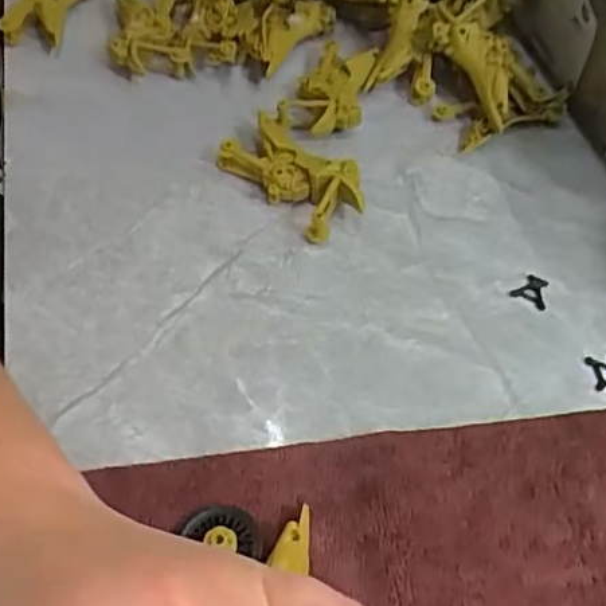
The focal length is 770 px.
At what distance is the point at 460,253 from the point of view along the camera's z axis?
1.553 feet

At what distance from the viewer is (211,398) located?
0.402 metres

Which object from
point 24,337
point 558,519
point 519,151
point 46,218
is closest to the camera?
point 558,519

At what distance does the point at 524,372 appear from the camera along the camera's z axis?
421mm

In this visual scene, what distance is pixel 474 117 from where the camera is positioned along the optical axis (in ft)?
1.781

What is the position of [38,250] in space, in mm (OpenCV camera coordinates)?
(-159, -31, 455)

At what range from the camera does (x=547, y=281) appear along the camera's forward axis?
18.13 inches

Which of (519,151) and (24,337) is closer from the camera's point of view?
(24,337)

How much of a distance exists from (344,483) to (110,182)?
0.256 meters

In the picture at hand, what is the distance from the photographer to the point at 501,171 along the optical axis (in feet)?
1.686

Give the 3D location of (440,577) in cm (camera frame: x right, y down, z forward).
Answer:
(6.0, 12.0, 34.4)

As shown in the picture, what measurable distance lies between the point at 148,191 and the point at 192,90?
12.5cm

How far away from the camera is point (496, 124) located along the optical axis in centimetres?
52.8

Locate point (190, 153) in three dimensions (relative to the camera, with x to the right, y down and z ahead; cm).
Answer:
(-7.9, -10.4, 53.1)

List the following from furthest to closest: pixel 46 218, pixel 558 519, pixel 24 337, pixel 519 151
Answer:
pixel 519 151 → pixel 46 218 → pixel 24 337 → pixel 558 519

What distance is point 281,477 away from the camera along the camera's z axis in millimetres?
371

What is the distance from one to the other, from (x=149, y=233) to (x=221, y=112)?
145 millimetres

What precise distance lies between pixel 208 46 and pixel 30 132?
0.148 meters

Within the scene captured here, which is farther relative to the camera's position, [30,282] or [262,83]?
[262,83]

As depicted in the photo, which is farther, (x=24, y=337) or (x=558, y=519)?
(x=24, y=337)

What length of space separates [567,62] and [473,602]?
1.289 feet

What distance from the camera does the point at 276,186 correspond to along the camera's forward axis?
48.8cm

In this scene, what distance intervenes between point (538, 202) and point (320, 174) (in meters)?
0.143
